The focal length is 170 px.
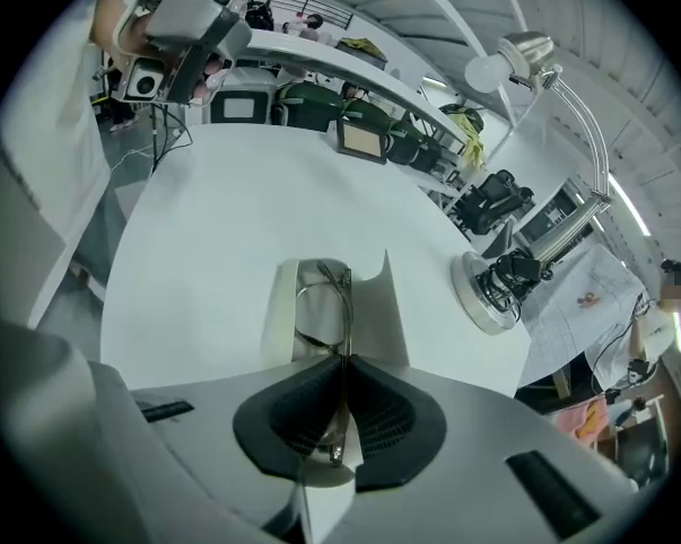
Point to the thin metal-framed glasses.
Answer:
(325, 309)

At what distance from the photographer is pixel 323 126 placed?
65.5cm

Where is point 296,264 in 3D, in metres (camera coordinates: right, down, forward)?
(-0.042, -0.007, 0.160)

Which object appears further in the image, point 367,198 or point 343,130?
point 343,130

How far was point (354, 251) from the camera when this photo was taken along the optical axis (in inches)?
8.10

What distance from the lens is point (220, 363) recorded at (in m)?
0.102

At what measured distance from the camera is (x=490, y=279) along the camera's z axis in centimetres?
20.7

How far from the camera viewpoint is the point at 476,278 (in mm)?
222

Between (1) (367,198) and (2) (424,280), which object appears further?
(1) (367,198)

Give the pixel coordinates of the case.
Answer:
[376,309]

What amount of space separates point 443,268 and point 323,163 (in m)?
0.315

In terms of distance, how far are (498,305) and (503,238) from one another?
997 millimetres

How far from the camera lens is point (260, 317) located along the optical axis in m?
0.130

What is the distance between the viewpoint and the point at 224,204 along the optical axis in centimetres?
18.2

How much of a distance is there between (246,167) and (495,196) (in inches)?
111.73

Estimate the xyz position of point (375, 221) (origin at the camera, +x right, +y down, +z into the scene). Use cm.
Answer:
(5.5, -7.9, 25.7)

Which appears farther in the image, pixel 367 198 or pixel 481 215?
pixel 481 215

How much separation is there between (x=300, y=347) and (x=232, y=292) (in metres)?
0.074

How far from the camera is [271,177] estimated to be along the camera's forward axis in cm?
24.0
